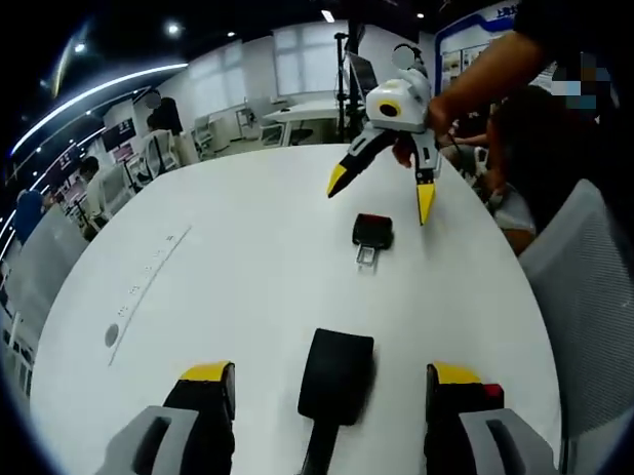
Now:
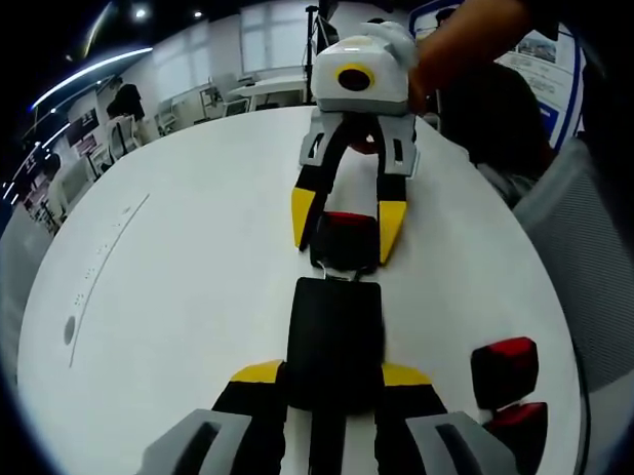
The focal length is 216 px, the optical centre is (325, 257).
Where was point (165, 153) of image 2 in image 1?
[207, 178]
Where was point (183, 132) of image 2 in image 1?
[224, 159]
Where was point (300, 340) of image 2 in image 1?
[313, 366]
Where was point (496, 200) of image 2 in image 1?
[505, 247]
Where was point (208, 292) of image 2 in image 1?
[247, 322]
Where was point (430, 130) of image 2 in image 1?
[452, 171]
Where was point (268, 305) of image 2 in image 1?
[294, 337]
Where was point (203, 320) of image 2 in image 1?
[242, 343]
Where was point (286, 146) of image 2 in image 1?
[318, 191]
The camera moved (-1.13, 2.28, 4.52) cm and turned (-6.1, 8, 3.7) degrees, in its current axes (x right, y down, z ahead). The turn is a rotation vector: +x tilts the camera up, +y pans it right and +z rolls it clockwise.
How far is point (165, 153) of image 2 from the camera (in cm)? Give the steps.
Match in image 1: (207, 178)
Lens distortion: too large to triangulate
Depth ≈ 36.6 cm
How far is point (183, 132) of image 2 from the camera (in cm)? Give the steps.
Match in image 1: (224, 159)
Lens distortion: too large to triangulate
Depth ≈ 46.9 cm
